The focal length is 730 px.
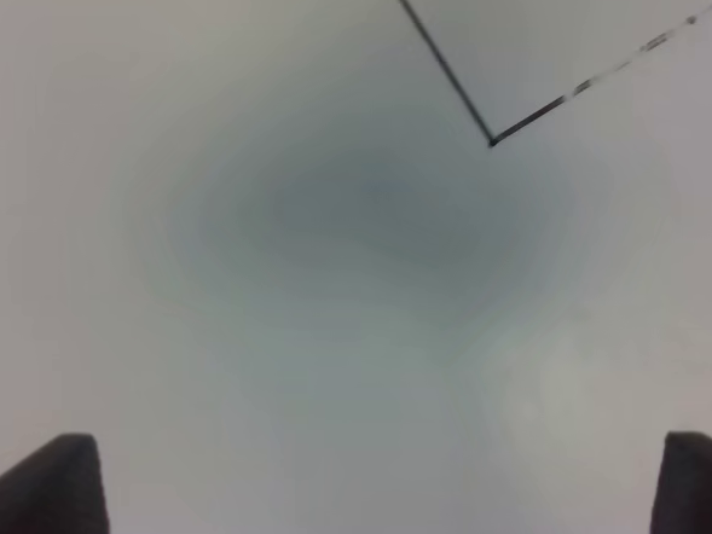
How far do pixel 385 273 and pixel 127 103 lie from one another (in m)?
0.150

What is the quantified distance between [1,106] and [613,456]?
1.116ft

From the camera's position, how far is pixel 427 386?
0.350 meters

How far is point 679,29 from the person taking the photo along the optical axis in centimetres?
31.7

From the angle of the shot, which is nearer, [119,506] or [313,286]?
[313,286]

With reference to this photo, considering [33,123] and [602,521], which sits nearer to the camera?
[602,521]

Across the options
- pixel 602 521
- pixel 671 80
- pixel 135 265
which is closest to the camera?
pixel 671 80

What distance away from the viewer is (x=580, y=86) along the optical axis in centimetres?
32.6

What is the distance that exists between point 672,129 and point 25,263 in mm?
315

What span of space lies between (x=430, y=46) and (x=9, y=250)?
233 millimetres

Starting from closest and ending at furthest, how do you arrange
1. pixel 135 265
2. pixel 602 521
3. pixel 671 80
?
pixel 671 80
pixel 602 521
pixel 135 265

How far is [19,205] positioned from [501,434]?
0.862 feet

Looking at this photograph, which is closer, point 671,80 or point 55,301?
point 671,80

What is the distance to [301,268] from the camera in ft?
1.162

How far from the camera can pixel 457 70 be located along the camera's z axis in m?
0.334

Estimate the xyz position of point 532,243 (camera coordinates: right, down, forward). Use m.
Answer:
(0.081, -0.011, 0.336)

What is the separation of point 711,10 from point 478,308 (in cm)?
16.1

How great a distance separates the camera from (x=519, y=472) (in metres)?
0.348

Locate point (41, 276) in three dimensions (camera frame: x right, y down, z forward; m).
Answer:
(-0.159, 0.005, 0.375)

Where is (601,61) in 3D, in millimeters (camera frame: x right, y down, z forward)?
(107, -90, 324)

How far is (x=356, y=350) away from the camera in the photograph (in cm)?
35.4

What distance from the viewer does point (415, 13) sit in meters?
0.336

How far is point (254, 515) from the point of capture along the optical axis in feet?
1.214
